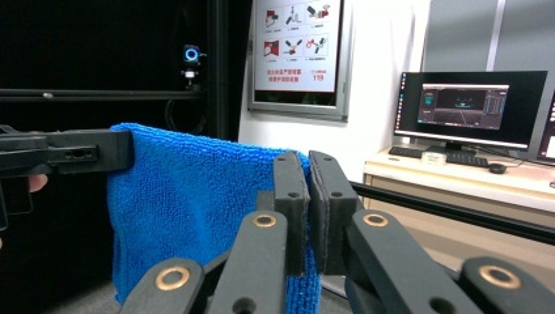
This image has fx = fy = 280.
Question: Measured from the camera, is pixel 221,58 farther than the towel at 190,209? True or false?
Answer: True

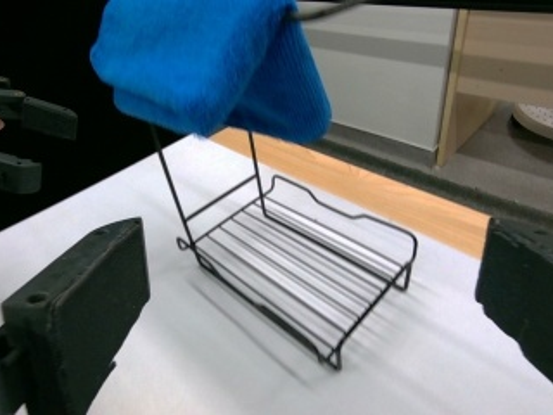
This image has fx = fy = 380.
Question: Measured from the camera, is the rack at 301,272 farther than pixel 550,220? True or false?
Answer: False

